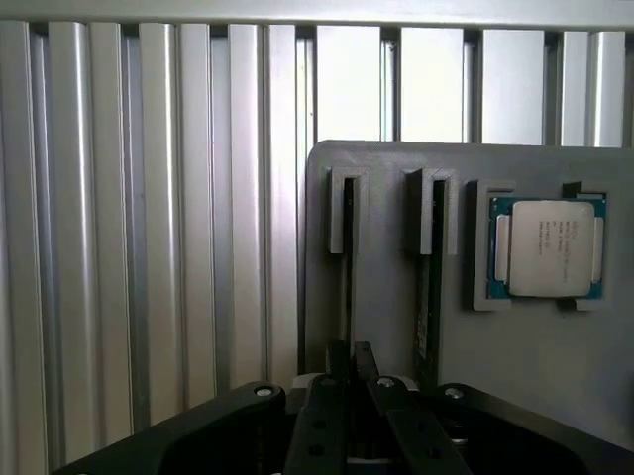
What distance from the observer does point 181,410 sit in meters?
0.185

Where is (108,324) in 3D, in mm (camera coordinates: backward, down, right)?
(-182, 39, -98)

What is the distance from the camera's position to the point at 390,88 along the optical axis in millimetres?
186

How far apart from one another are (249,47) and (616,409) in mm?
246

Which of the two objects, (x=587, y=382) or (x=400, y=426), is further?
(x=587, y=382)

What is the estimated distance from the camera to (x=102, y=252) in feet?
0.593

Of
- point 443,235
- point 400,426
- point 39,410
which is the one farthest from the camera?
point 39,410

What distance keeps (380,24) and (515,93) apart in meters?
0.073

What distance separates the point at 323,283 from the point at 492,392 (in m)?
0.095

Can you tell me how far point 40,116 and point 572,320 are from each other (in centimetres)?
26.6

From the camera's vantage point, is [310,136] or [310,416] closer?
[310,416]

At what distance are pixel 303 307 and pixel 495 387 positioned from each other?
9.8cm

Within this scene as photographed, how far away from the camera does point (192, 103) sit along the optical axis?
0.592 ft

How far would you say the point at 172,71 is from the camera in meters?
0.180

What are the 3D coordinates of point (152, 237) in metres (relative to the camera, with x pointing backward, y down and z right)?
(-0.182, -0.002, -0.077)

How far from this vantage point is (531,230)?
0.165 m

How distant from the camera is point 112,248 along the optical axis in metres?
0.181

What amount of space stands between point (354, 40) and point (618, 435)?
0.228 metres

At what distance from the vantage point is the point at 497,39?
0.605ft

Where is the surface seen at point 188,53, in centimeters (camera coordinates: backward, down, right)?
(-17.9, -8.7, -5.9)

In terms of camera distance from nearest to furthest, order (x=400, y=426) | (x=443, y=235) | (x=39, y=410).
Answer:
(x=400, y=426) → (x=443, y=235) → (x=39, y=410)

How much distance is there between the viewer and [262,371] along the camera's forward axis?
0.611ft

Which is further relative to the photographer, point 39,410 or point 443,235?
point 39,410
